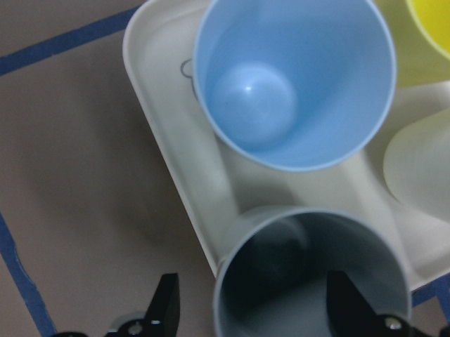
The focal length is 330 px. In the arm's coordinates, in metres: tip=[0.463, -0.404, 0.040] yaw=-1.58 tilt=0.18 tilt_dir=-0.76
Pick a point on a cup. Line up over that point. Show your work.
Cup: pixel (313, 281)
Going straight down, the gripper lands at: (240, 265)
Gap right in the image: about 0.040 m
Gap up in the image: about -0.007 m
Image right, in the arm's axes = (cos(yaw), sin(yaw)) = (cos(-1.58), sin(-1.58)) = (-0.009, -1.000)
Image up, in the arm's axes = (-sin(yaw), cos(yaw)) = (1.000, -0.009)
Move = gap right * image right + gap up * image up = 0.040 * (-0.009, -1.000) + (-0.007) * (1.000, -0.009) = (-0.007, -0.040) m
New position = tip + move = (0.463, -0.404) + (-0.007, -0.040) = (0.456, -0.444) m
Length of the move = sqrt((-0.007)^2 + (-0.040)^2) = 0.041 m
Lined up to begin with (within 0.02 m)? 0.041 >= 0.02, so no
